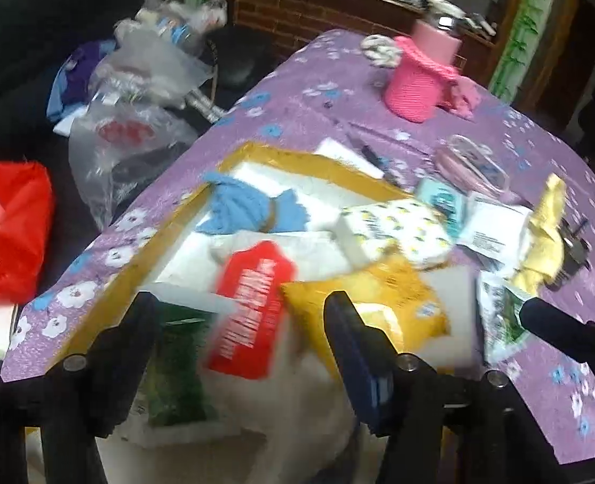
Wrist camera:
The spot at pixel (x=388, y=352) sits 8.9cm from the camera.
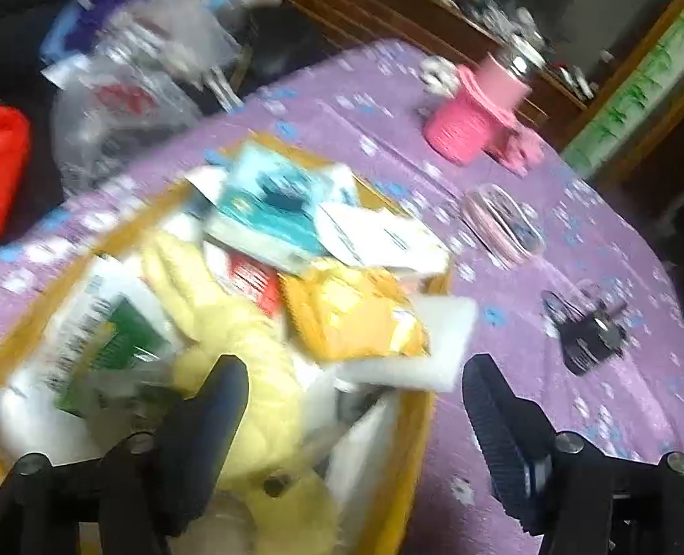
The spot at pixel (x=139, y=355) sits 16.7cm from the camera.
